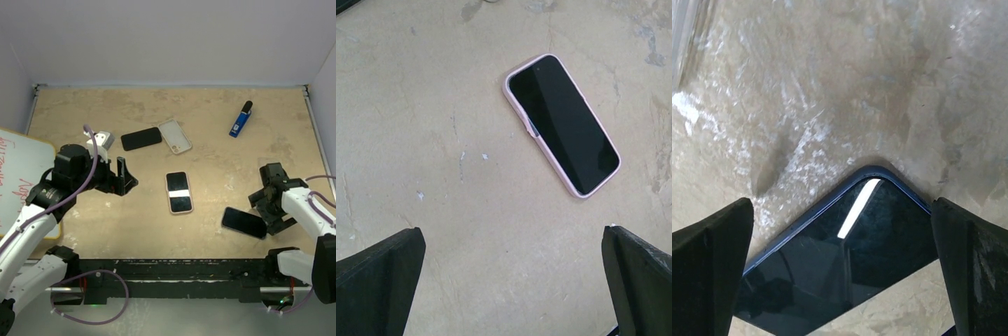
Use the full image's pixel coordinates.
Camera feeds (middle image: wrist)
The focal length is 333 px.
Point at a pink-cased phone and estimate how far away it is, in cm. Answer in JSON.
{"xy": [563, 125], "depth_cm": 35.1}
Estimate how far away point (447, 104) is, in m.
0.317
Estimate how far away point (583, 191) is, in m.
0.352
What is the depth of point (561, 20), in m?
0.381
